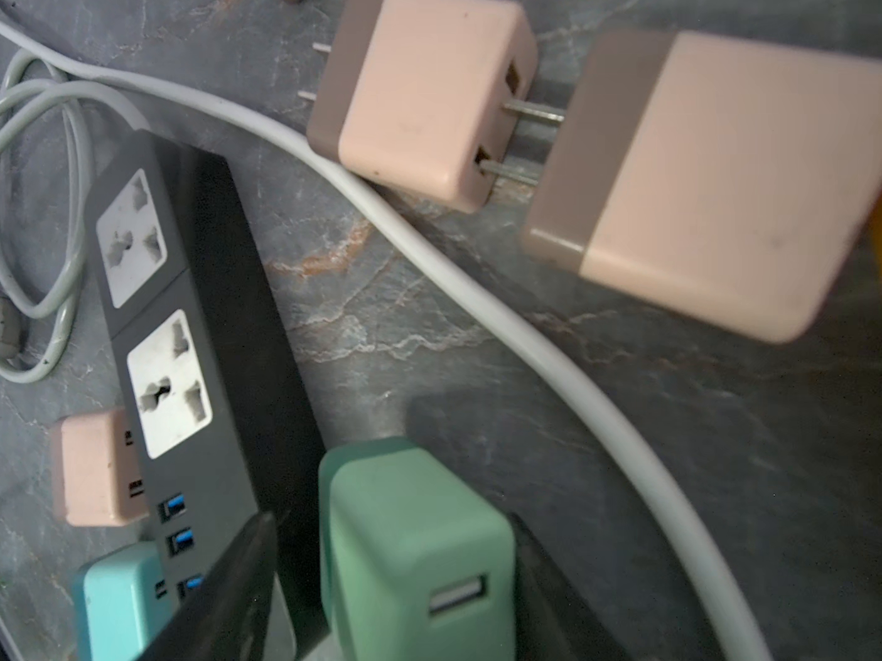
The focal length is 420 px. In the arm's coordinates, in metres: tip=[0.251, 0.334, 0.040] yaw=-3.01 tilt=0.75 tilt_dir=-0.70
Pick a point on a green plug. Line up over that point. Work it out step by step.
Green plug: pixel (418, 584)
Spot straight below the gripper: (376, 538)
Gap right in the picture ~ 0.020 m
Gap up in the picture ~ 0.005 m, after correcting for the viewing angle (in raw pixels, the point is below the landing spot)
Picture right, in the arm's axes = (cos(yaw), sin(yaw)) = (cos(-3.01), sin(-3.01)) = (-0.991, -0.131)
Picture up, in the arm's axes = (-sin(yaw), cos(yaw)) = (0.131, -0.991)
Move = gap right * picture right + gap up * picture up = 0.020 * (-0.991, -0.131) + 0.005 * (0.131, -0.991) = (-0.019, -0.008) m
Target = tip + move = (0.251, 0.334) + (-0.019, -0.008) = (0.232, 0.326) m
Length of the move = sqrt((-0.019)**2 + (-0.008)**2) = 0.021 m
Lined up before the move (within 0.02 m)? 0.021 >= 0.02, so no
